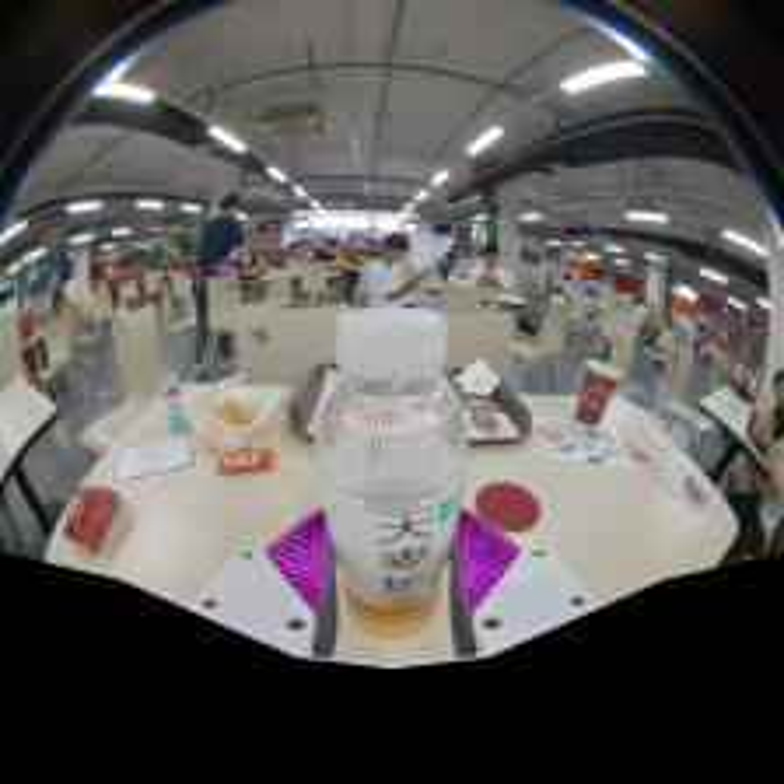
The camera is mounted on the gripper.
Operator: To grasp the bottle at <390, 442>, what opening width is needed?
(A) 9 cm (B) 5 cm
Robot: B
